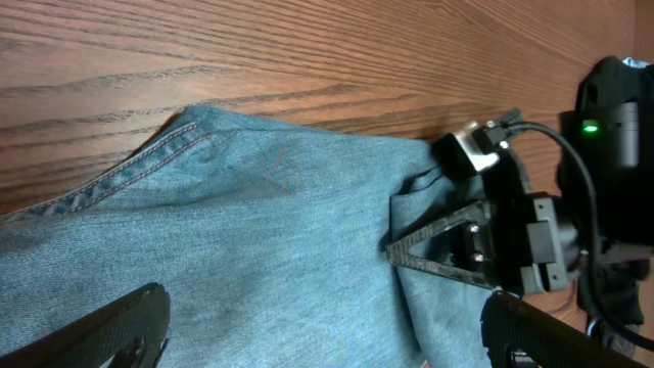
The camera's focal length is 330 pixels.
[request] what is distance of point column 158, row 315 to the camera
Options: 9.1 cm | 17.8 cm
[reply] 9.1 cm
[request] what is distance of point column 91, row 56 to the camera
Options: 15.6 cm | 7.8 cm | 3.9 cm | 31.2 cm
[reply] 15.6 cm
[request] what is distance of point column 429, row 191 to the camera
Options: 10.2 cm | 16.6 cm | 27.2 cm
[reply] 27.2 cm
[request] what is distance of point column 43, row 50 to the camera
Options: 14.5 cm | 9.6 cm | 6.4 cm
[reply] 14.5 cm
